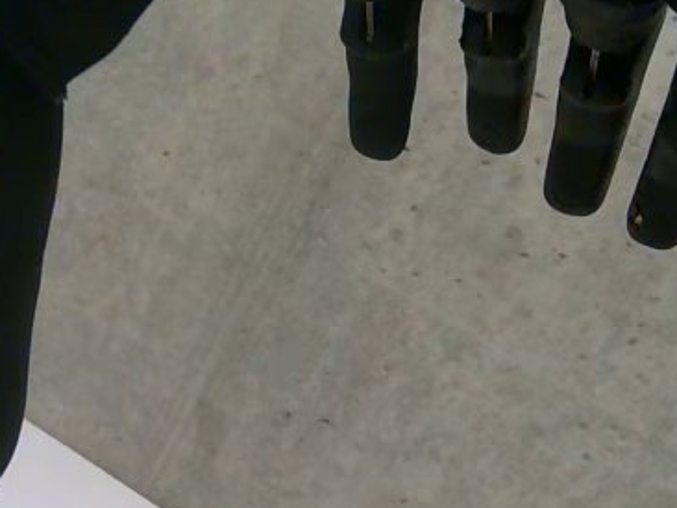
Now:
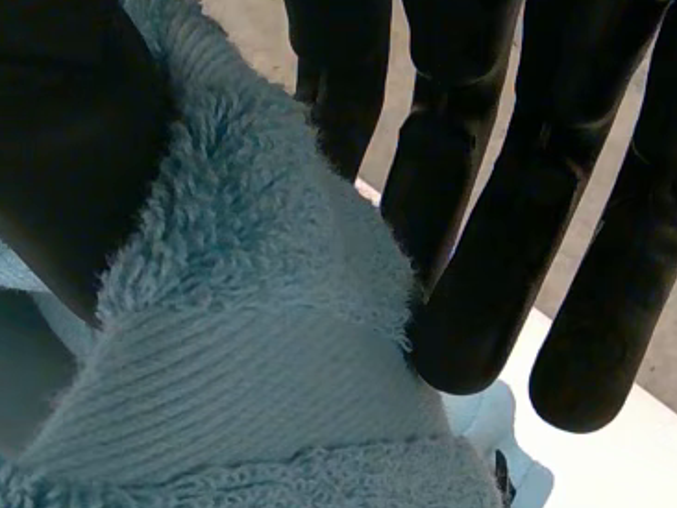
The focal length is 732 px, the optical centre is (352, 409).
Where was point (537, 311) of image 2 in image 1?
out of view
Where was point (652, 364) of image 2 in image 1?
out of view
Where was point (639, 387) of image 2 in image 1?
out of view
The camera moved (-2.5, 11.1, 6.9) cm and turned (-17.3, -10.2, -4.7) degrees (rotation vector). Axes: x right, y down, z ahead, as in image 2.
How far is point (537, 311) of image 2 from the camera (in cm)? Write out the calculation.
Same point in image 1: out of view, so can't triangulate
Depth ≈ 65.2 cm
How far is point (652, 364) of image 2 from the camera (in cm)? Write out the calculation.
Same point in image 1: out of view, so can't triangulate
Depth ≈ 63.3 cm
